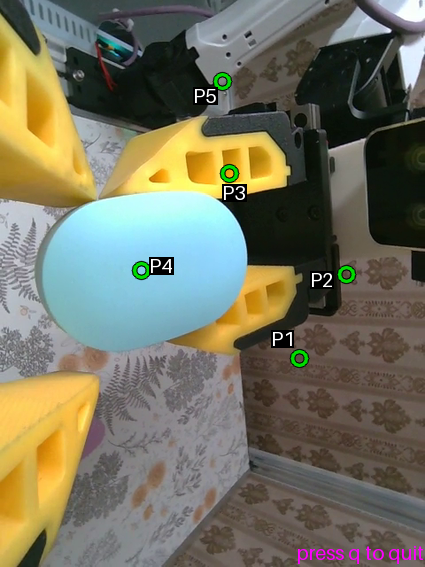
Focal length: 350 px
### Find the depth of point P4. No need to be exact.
Roughly 0.09 m from the viewpoint.

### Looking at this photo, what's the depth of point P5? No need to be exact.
Looks like 0.43 m.

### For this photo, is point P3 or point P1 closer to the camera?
That would be point P3.

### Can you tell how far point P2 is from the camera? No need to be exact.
Its depth is about 0.68 m.

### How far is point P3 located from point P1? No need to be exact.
Close to 0.70 m.

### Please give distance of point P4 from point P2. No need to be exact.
Roughly 0.66 m.

